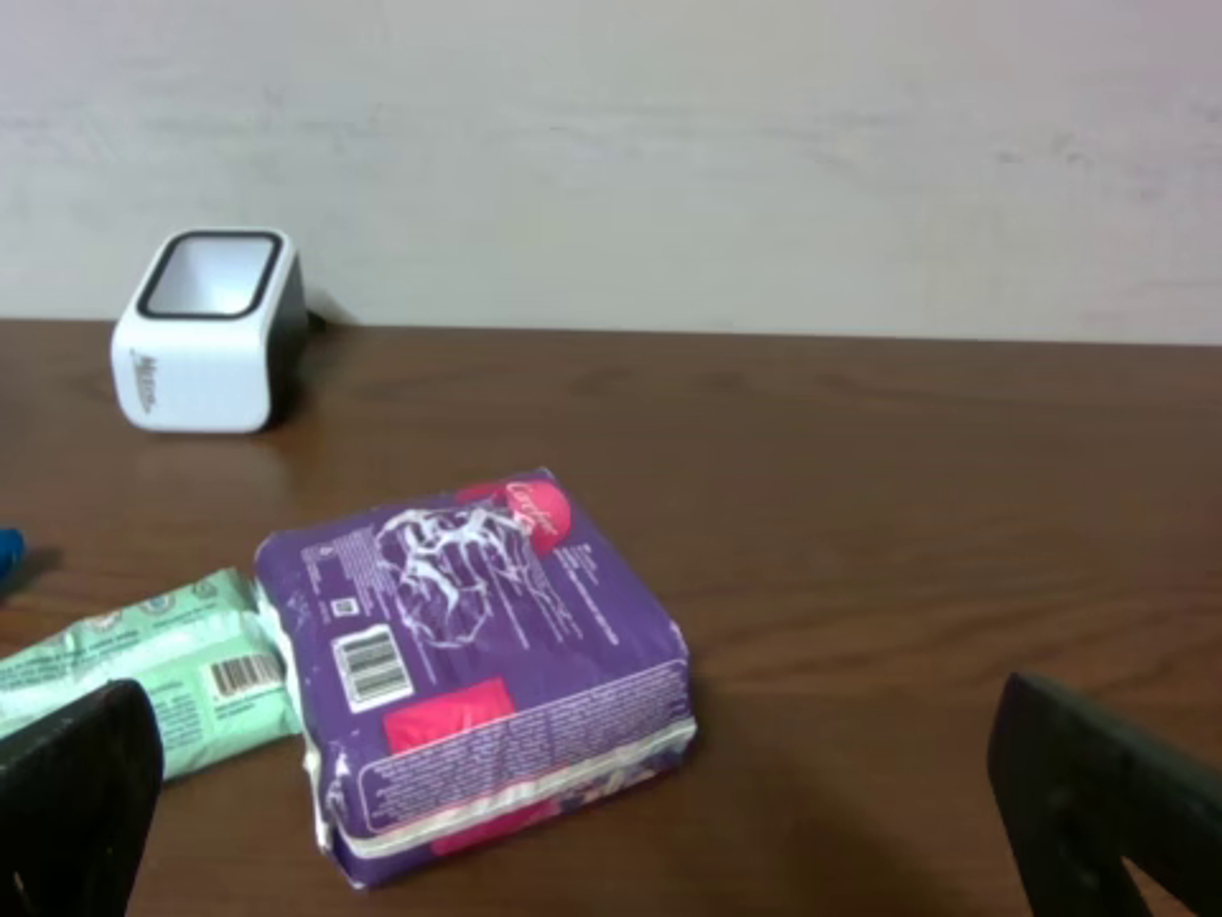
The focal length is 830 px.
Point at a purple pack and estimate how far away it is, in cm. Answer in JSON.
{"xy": [487, 663], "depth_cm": 24.0}
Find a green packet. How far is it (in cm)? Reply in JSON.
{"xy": [189, 640], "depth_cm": 28.5}
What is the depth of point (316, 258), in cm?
57.9
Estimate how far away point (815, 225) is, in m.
0.56
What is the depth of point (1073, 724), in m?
0.08
